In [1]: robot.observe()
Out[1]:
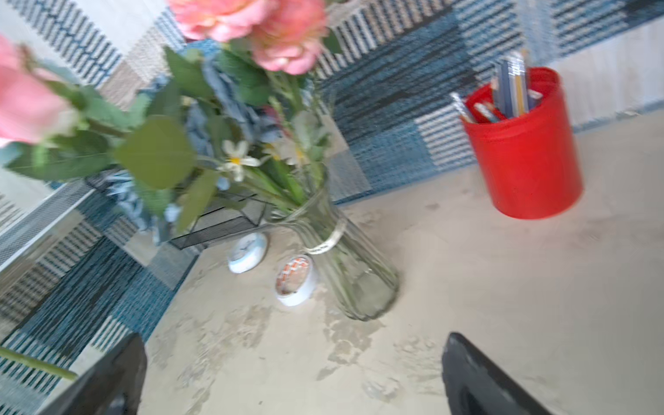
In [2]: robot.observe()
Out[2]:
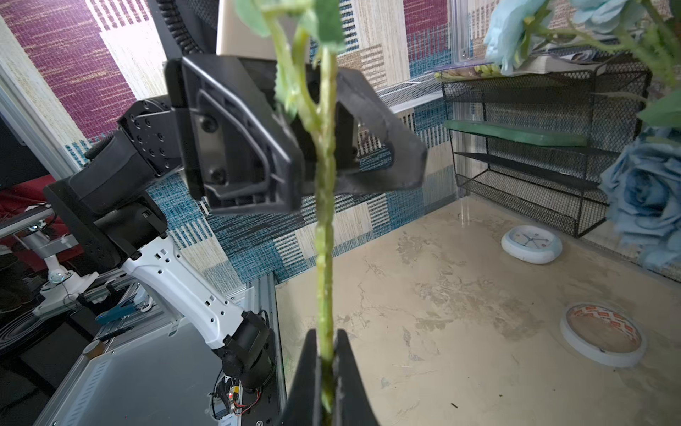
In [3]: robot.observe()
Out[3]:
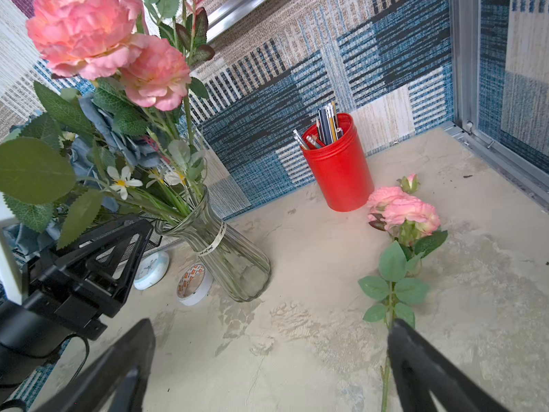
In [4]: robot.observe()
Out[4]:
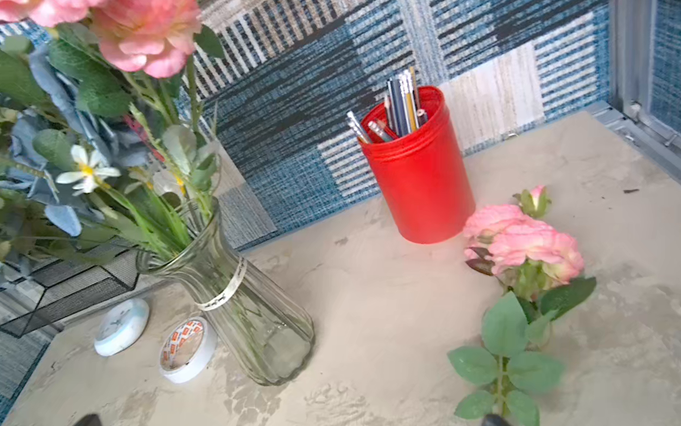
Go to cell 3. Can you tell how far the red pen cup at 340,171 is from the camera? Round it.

Roughly 0.43 metres from the viewpoint.

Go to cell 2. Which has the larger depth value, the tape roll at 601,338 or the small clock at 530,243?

The small clock is deeper.

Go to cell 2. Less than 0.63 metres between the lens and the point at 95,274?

no

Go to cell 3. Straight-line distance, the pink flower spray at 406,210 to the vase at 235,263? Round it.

Roughly 0.29 metres in a straight line.

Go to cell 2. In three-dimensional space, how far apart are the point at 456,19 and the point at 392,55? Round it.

Approximately 0.20 metres.

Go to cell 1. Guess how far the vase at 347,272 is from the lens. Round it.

Approximately 0.40 metres.

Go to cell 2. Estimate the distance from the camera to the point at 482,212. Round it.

About 0.74 metres.

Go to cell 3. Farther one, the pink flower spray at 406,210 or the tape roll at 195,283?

The tape roll is deeper.

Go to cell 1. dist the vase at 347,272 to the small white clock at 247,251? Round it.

Close to 0.39 metres.

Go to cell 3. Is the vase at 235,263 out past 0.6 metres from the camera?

no

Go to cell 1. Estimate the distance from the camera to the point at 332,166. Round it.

The depth is 0.67 metres.

